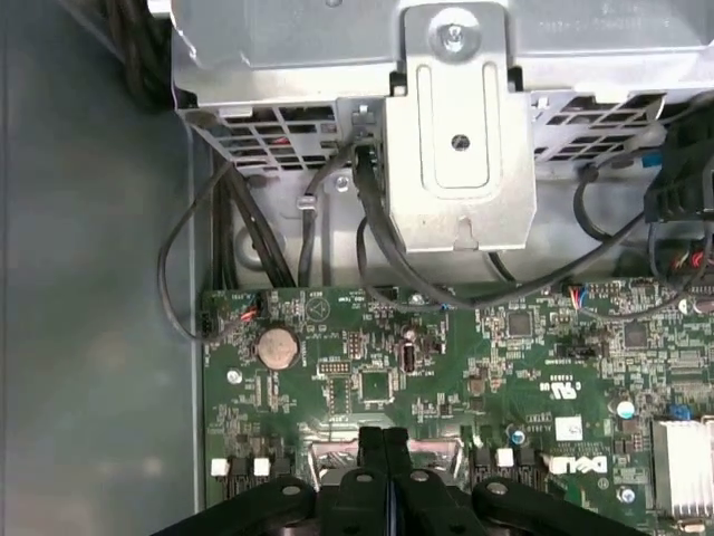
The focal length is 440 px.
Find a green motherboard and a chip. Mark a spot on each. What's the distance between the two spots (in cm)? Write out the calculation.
Green motherboard: pixel (543, 390), depth ≈ 22.1 cm
Chip: pixel (519, 321), depth ≈ 22.3 cm
Gap in the image plane ≈ 3.7 cm
Depth gap = 22.3 - 22.1 = 0.2 cm
Distance = √(gap in the image plane² + depth gap²) = √(3.7² + 0.2²) = 3.7 cm
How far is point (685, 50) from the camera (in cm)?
14.7
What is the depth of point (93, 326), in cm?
14.3
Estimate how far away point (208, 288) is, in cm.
23.6
